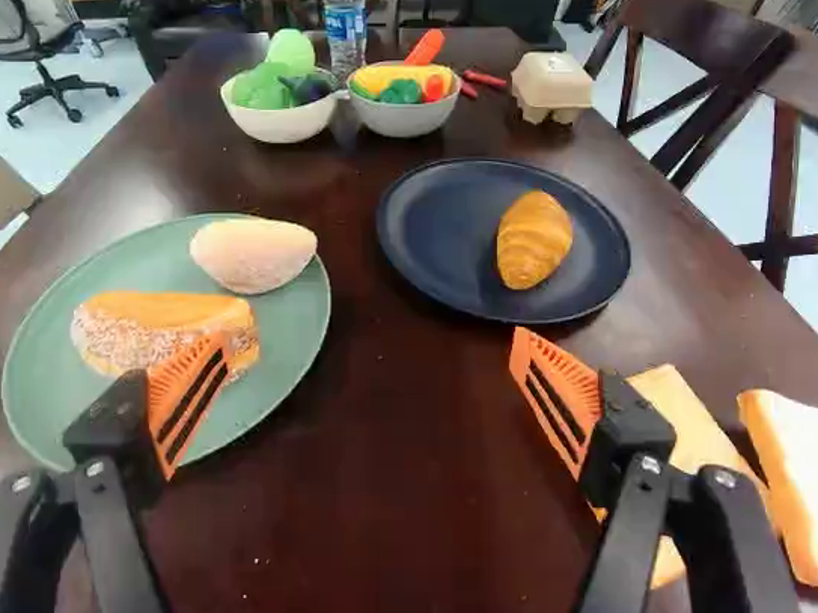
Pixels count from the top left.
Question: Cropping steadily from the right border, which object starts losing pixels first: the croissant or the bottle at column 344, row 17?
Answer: the croissant

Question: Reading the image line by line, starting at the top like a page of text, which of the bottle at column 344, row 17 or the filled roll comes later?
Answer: the filled roll

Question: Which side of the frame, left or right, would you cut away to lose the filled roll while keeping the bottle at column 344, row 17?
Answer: left

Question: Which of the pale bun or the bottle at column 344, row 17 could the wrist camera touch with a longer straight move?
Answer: the bottle

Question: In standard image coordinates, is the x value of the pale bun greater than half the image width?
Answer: no

